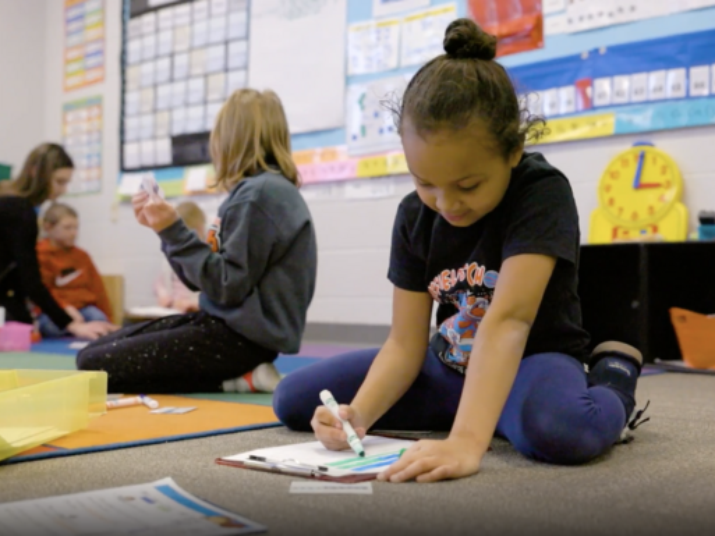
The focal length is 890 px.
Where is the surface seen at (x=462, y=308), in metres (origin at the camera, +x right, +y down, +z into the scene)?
(0.15, 0.06, 1.25)

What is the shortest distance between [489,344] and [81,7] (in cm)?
455

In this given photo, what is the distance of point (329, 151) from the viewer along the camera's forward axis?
148 inches

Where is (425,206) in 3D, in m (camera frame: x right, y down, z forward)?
(0.10, -0.09, 1.25)

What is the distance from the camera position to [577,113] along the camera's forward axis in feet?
10.0

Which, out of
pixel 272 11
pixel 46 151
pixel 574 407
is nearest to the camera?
pixel 574 407

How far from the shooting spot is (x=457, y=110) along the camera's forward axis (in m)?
1.01

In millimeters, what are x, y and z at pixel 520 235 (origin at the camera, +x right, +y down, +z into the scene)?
(204, -40, 1113)

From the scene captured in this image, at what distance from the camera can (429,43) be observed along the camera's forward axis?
342 cm

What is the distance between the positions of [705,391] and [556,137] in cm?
130

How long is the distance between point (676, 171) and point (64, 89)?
3.58 meters

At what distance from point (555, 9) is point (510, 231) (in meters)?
2.21

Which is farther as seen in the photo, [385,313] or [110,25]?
[110,25]

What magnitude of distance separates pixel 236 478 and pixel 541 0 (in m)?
2.56

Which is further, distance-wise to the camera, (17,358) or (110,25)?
(110,25)

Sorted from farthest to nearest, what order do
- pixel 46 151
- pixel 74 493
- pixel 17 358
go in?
pixel 46 151 → pixel 17 358 → pixel 74 493

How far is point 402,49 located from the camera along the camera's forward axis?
3.50 meters

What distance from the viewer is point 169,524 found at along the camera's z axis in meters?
0.79

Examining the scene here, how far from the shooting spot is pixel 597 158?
3028 millimetres

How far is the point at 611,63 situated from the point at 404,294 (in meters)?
2.02

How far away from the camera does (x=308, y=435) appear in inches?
54.1

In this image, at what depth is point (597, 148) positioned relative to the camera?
9.95 ft

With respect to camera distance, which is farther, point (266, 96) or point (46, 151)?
point (46, 151)
